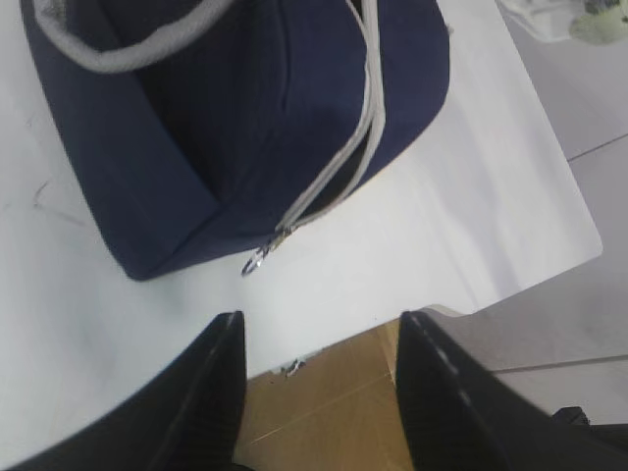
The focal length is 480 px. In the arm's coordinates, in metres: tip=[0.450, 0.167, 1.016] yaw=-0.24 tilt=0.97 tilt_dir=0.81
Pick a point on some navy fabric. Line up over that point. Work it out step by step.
Navy fabric: at (232, 123)
Where the gripper would land: (89, 407)
Offset right in the picture: about 0.002 m
Offset up in the picture: about 0.115 m
Picture right, in the arm's axes = (cos(yaw), sin(yaw)) = (cos(-0.24), sin(-0.24)) = (0.971, -0.238)
Picture up, in the arm's axes = (-sin(yaw), cos(yaw)) = (0.238, 0.971)
Move = offset right * picture right + offset up * picture up = 0.002 * (0.971, -0.238) + 0.115 * (0.238, 0.971) = (0.029, 0.111) m
Goal = tip + move = (0.450, 0.167) + (0.029, 0.111) = (0.479, 0.278) m
Length of the move = sqrt(0.029^2 + 0.111^2) = 0.115 m
Lined up before the move (within 0.02 m)? 0.115 >= 0.02, so no
